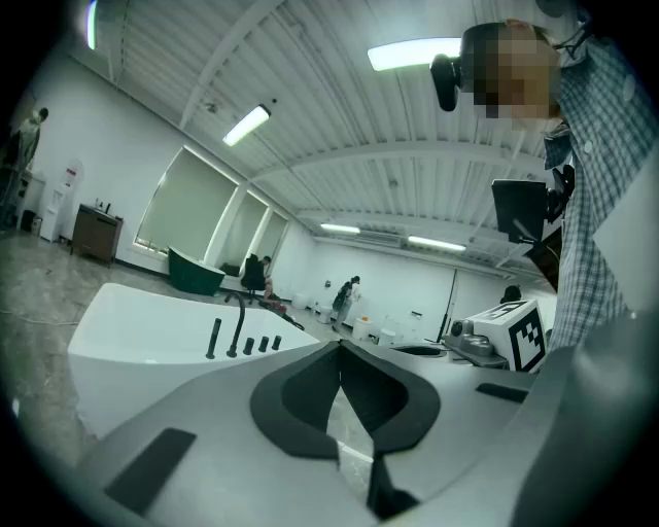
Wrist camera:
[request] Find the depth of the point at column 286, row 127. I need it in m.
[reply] The depth is 1.801 m.
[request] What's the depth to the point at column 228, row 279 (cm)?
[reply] The point at column 228, row 279 sits about 350.6 cm away.
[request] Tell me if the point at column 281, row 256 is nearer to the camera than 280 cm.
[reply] no
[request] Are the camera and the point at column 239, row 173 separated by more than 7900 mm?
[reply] no
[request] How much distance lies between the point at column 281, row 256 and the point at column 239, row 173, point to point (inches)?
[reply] Roughly 106.3 in in a straight line.
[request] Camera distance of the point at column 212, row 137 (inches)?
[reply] Maybe 84.8 in.
